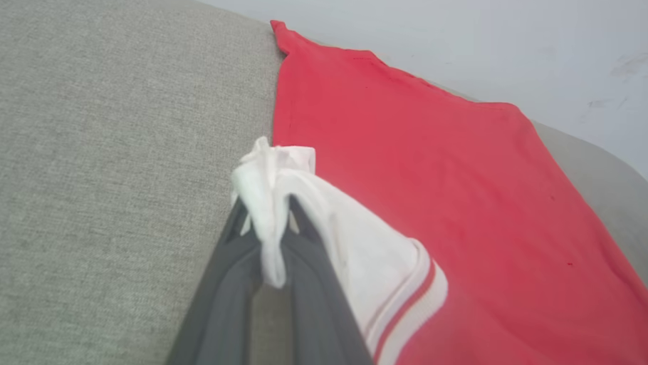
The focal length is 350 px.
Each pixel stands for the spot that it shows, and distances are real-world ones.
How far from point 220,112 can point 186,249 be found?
0.107m

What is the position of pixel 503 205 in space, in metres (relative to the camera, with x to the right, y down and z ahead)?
(0.150, 0.019, 0.313)

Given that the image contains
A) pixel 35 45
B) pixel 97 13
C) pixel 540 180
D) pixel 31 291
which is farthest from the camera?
pixel 540 180

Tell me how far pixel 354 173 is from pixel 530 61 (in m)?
0.589

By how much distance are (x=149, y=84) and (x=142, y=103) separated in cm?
2.2

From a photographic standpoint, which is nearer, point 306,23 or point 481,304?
point 481,304

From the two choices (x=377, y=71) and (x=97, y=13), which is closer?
(x=97, y=13)

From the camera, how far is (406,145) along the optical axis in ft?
1.040

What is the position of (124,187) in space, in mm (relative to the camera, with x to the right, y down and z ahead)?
(-105, 3, 172)

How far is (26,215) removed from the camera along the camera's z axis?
14.3 centimetres

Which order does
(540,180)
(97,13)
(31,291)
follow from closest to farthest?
(31,291) < (97,13) < (540,180)

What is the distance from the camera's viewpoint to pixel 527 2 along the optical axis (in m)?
0.585

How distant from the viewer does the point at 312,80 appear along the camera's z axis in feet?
1.031

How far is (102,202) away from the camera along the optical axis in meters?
0.162

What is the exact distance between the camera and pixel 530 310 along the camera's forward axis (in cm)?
24.5

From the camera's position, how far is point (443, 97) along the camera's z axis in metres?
0.423

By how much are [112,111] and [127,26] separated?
11.4 cm

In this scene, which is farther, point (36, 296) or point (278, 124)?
point (278, 124)

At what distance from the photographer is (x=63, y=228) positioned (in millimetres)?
147

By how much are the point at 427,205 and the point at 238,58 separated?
0.200 meters

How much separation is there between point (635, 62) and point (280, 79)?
76.7 centimetres

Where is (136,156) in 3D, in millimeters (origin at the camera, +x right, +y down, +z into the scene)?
(-106, -15, 186)

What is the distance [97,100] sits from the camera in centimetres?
19.8
